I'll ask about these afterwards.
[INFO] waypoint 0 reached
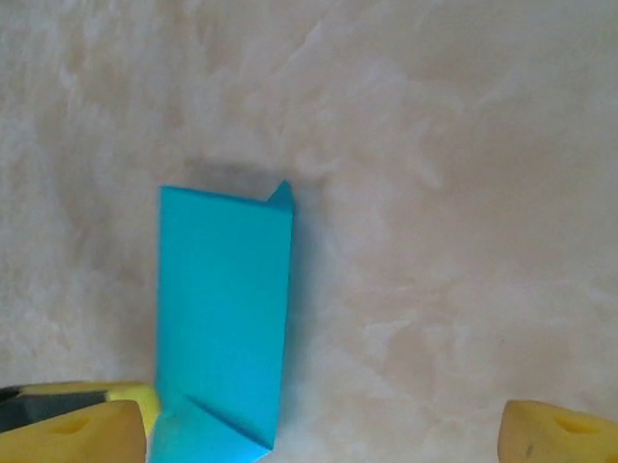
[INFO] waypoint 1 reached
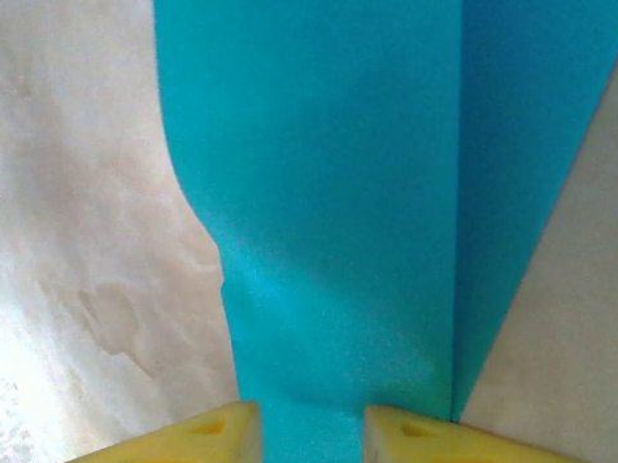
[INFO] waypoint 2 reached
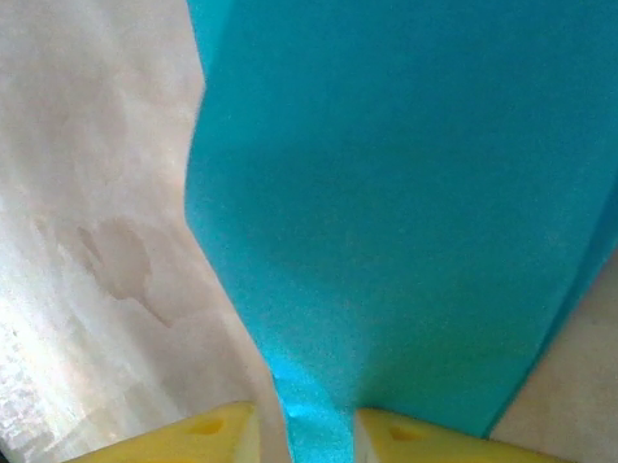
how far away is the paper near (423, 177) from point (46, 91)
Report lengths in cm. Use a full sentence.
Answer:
The straight-line distance between point (46, 91) and the paper near (423, 177) is 11.6 centimeters.
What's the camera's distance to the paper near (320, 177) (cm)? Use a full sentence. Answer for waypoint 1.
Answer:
The estimated depth of the paper near (320, 177) from the camera is 8.1 centimeters.
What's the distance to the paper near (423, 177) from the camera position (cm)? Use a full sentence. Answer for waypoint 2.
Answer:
As far as I can tell, the paper near (423, 177) is 6.6 centimeters from the camera.
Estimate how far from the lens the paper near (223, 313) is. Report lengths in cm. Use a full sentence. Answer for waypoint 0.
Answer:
In camera coordinates, the paper near (223, 313) has a depth of 22.8 centimeters.
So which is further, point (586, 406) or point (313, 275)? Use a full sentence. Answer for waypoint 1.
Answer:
Looking at point (586, 406) and point (313, 275), the one further back is point (313, 275).
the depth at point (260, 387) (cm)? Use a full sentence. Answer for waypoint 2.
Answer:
Relative to the camera, point (260, 387) sits at a depth of 11.3 centimeters.
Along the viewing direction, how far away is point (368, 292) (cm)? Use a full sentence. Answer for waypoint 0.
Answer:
The camera is separated from point (368, 292) by 19.6 centimeters.
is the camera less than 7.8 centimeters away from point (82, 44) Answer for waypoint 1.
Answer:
No
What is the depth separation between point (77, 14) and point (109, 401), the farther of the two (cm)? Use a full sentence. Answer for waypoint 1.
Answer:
The front-to-back separation from point (77, 14) back to point (109, 401) is 5.6 centimeters.
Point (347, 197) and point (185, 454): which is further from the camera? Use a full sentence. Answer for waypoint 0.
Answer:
Looking at point (347, 197) and point (185, 454), the one further back is point (185, 454).
